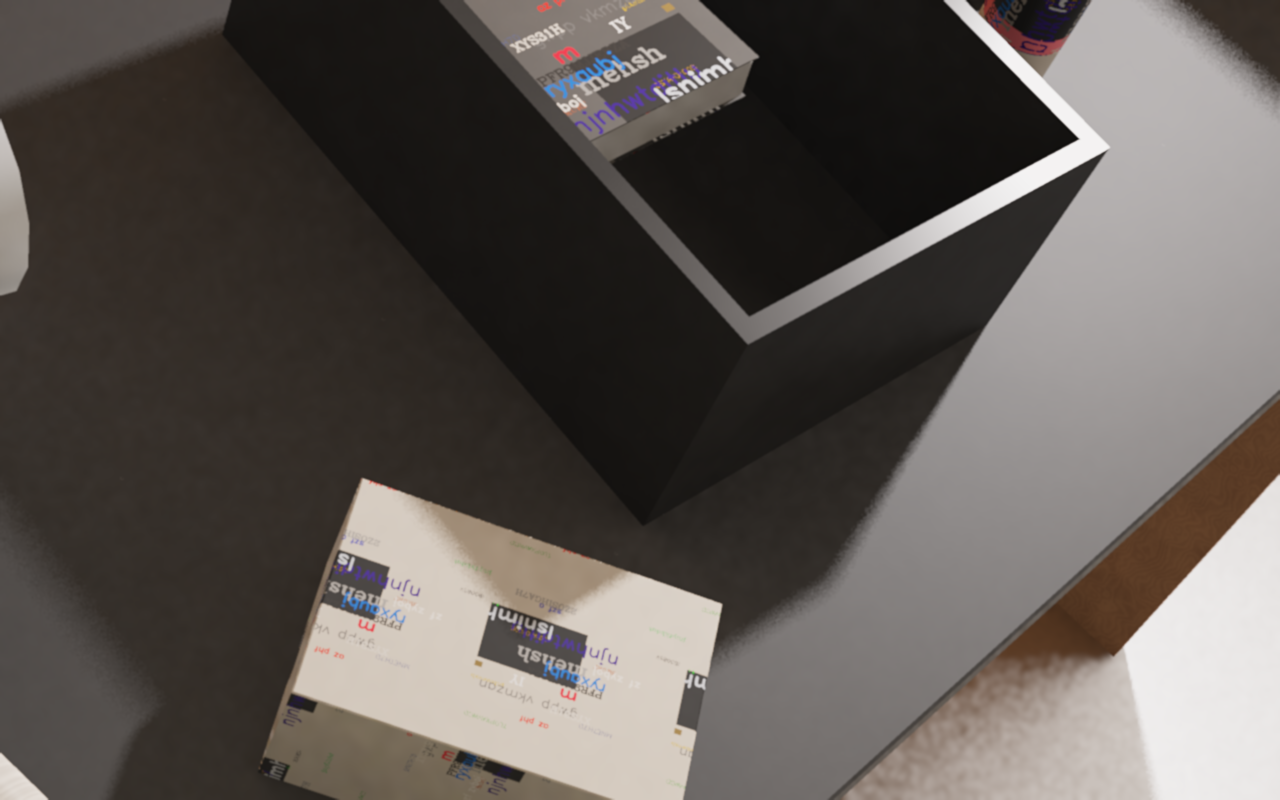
**Question:** How far off is the surface at x=789, y=471 from whoever took this picture?
**Answer:** ~5 ft

**Question:** Who's closer to the camera, the surface at x=1070, y=119 or the box near x=487, y=668?
**Answer:** The box near x=487, y=668

**Question:** What's the distance to the surface at x=282, y=685 from the camera position?
**Answer:** ~4 ft

**Question:** Could you estimate how far the surface at x=640, y=403 is from the camera?
**Answer:** ~4 ft

**Question:** depth of the surface at x=616, y=434
**Answer:** ~5 ft

**Question:** Is the separation between the surface at x=457, y=563 and the camera under 8 ft?
**Answer:** Yes

**Question:** Q: distance between the surface at x=789, y=471 and the box near x=487, y=668?
**Answer:** ~1 ft

**Question:** What's the camera's distance to the surface at x=394, y=156?
**Answer:** ~5 ft

